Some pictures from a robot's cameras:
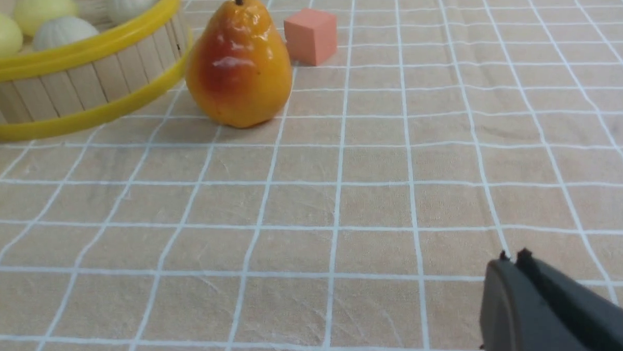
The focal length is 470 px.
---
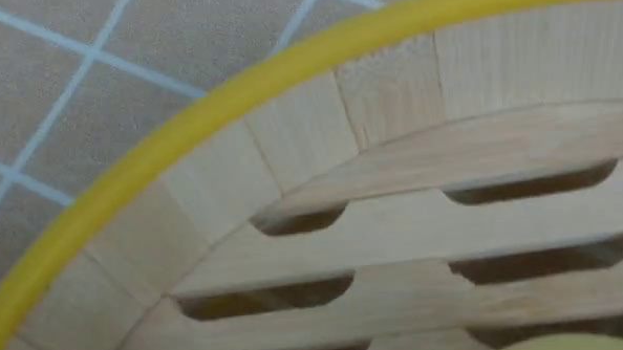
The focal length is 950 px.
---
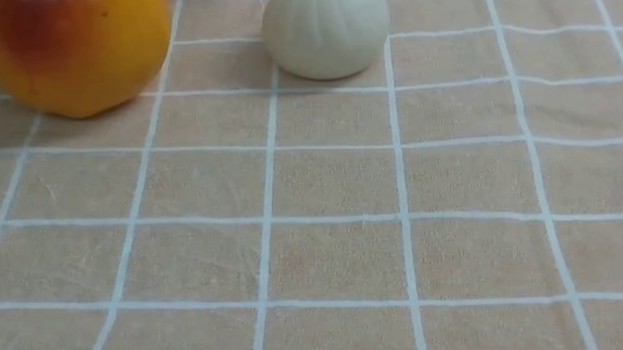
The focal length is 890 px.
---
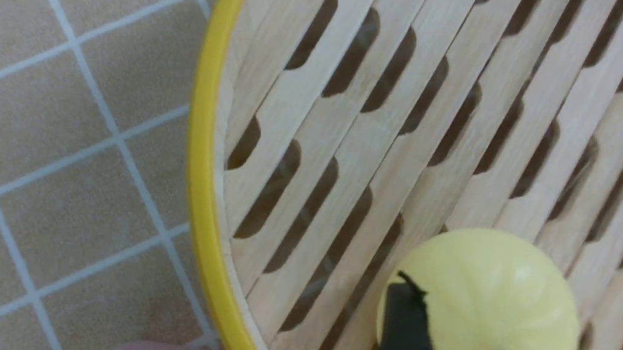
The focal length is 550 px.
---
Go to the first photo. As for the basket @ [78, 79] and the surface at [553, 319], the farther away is the basket @ [78, 79].
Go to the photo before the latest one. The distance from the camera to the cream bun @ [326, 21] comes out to 34.9 cm.
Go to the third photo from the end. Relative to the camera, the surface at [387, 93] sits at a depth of 17.2 cm.
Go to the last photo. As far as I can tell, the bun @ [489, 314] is 14.3 cm from the camera.
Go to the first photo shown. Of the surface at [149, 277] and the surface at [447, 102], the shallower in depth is the surface at [149, 277].
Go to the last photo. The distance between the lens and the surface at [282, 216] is 16.9 cm.
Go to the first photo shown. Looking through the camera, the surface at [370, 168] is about 31.8 cm away.
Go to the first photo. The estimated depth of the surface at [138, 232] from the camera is 29.5 cm.
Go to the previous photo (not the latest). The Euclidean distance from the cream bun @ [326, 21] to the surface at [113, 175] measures 10.1 cm.
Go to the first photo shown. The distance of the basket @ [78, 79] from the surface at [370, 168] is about 22.8 cm.
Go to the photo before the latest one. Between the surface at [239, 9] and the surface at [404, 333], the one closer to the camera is the surface at [404, 333].
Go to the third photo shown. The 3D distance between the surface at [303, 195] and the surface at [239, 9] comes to 13.3 cm.
